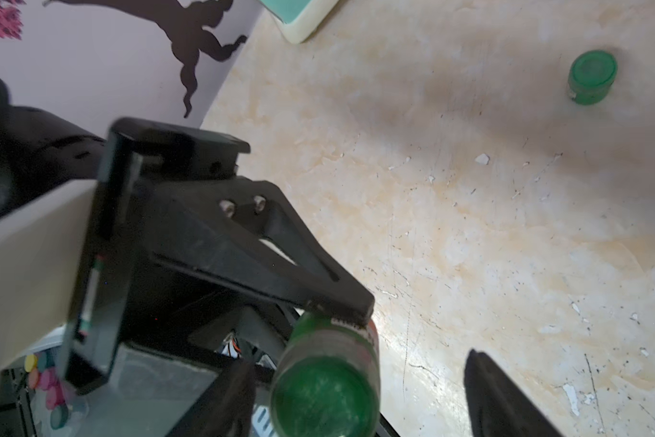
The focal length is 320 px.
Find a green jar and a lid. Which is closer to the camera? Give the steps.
Green jar: at (594, 70), depth ≈ 27.1 cm
Lid: at (325, 402), depth ≈ 9.2 cm
Comparison: 9.2 < 27.1
Closer: lid
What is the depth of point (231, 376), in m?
0.084
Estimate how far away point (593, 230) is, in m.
0.278
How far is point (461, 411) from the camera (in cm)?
29.6
